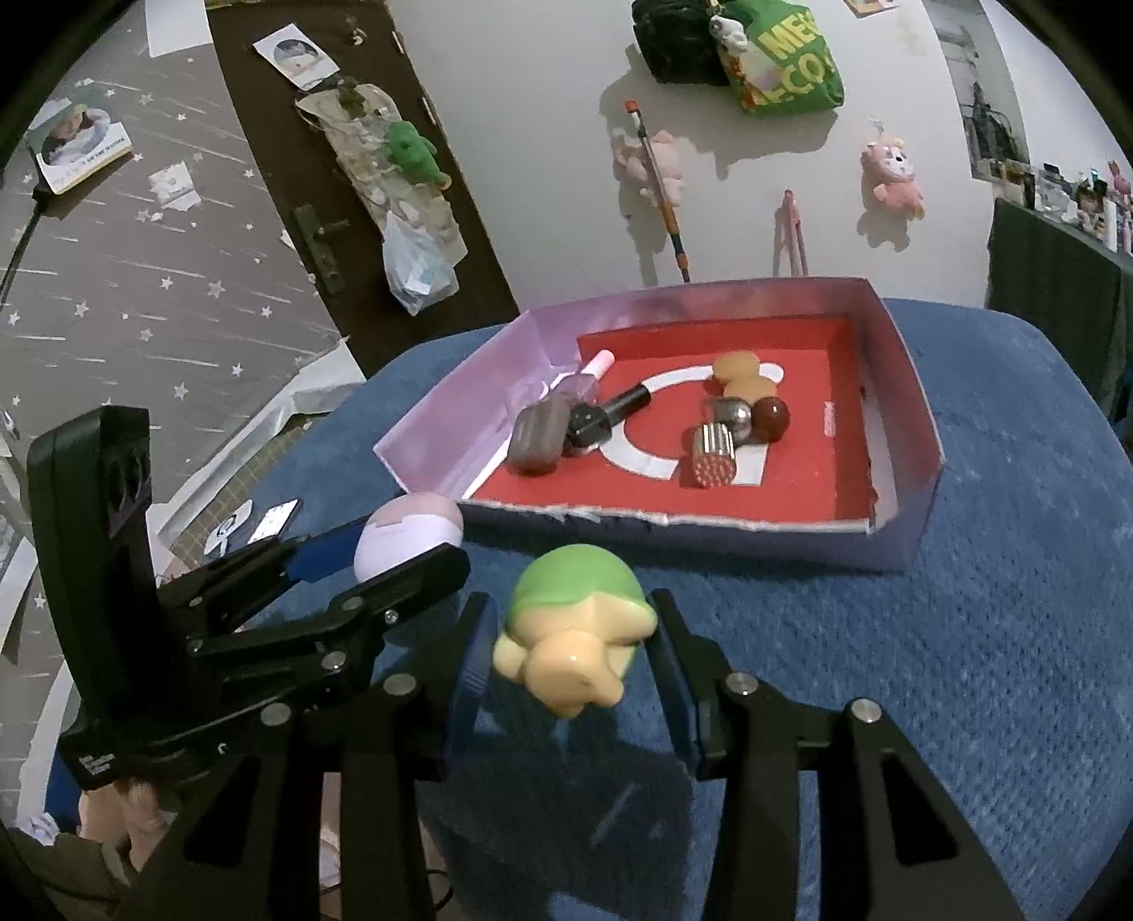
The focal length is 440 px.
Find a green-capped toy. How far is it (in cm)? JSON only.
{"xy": [580, 615], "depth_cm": 9.8}
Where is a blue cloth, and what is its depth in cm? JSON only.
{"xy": [600, 778], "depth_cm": 14.7}
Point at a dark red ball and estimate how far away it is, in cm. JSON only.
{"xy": [769, 414], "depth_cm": 24.1}
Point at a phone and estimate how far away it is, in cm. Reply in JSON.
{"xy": [277, 519], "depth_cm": 41.4}
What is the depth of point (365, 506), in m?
0.37
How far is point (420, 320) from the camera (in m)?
1.16
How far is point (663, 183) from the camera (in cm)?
101.3
